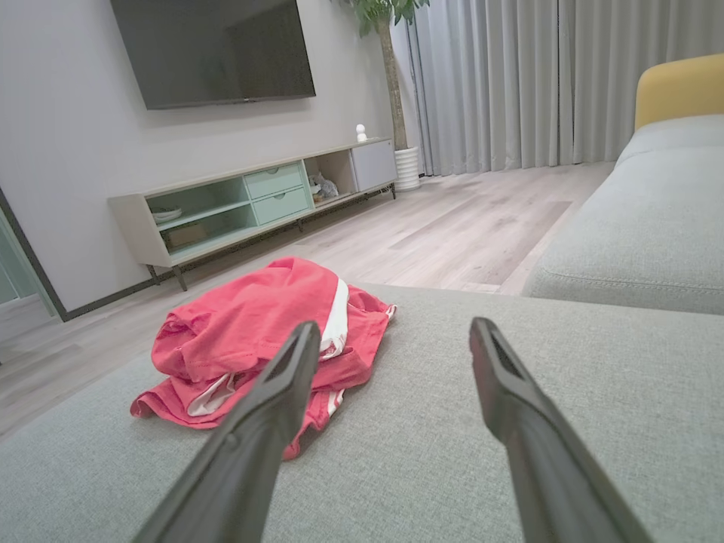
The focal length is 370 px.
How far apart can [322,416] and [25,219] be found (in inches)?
81.56

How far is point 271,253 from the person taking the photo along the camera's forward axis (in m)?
2.303

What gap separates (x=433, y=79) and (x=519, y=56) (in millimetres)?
817

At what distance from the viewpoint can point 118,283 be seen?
6.576ft

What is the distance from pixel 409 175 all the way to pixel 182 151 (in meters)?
1.828

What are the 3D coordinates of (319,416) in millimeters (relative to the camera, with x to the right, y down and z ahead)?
(-31, 107, 269)

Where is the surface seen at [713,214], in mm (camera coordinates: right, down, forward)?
(547, -91, 536)

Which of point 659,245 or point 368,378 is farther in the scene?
point 659,245

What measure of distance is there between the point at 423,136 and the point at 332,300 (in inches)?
153.87

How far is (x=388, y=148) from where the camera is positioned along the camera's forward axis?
9.809 feet

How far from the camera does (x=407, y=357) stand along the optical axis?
328 millimetres

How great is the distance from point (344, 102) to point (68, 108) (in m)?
1.880

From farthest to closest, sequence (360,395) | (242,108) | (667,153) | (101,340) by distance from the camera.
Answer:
(242,108) > (101,340) > (667,153) > (360,395)

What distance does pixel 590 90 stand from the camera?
291.1 centimetres

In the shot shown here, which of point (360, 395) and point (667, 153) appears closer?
point (360, 395)

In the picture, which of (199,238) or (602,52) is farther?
(602,52)

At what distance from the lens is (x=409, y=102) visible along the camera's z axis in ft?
12.484

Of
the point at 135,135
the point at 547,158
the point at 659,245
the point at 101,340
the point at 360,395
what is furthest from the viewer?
the point at 547,158

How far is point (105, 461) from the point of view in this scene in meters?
0.308

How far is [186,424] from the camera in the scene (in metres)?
0.311

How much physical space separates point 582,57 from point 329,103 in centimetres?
200.5

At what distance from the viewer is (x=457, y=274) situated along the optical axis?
4.664 feet

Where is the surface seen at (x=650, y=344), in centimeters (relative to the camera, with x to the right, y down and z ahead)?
(22.8, 5.7, 27.1)
